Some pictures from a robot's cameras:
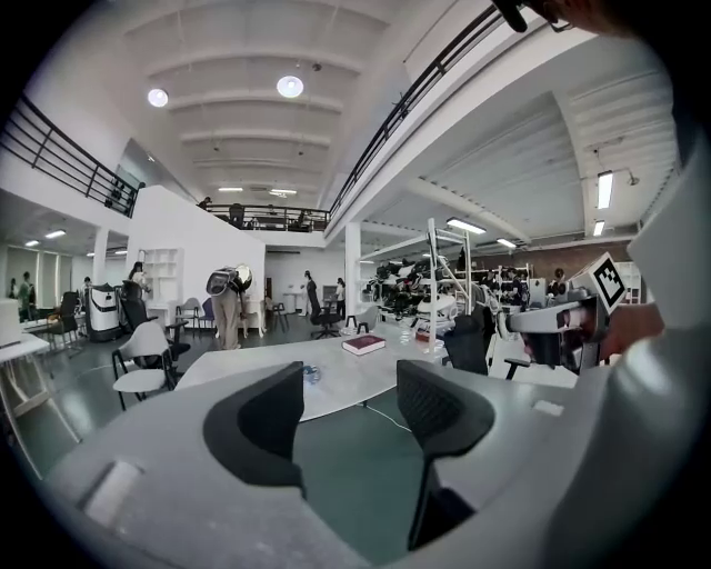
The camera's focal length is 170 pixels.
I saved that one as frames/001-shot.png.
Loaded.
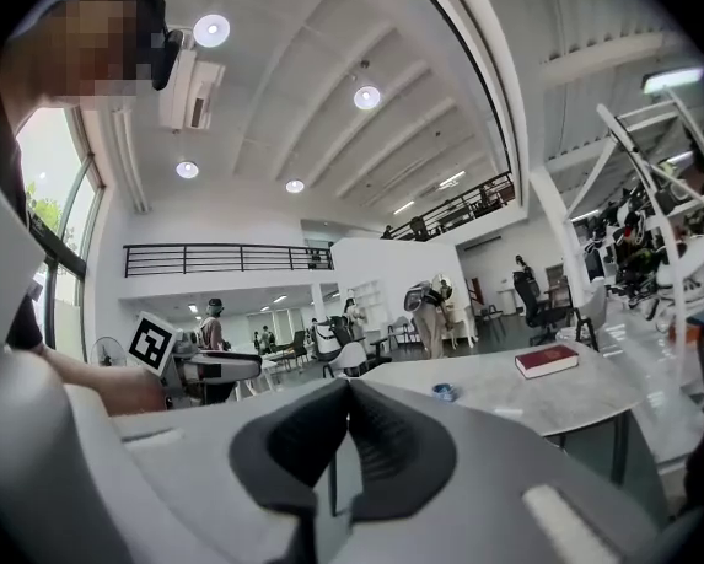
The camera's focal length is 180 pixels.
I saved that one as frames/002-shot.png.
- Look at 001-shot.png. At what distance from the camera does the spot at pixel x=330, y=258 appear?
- around 22.4 ft
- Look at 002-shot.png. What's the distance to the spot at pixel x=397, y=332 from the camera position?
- around 15.2 ft
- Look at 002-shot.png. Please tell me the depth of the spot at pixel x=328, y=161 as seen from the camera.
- around 19.4 ft
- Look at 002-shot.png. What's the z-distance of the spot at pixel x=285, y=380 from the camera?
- around 12.8 ft
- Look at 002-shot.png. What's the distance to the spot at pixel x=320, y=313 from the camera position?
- around 19.9 ft
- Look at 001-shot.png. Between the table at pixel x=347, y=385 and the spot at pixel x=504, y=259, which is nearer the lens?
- the table at pixel x=347, y=385
